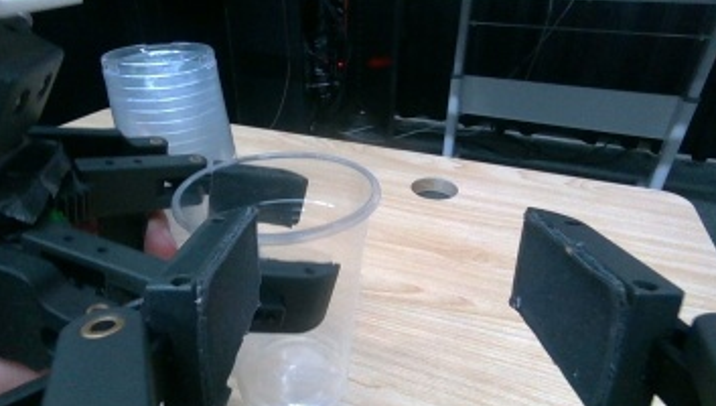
camera depth of the cup seen at (307, 311): 13.1 cm
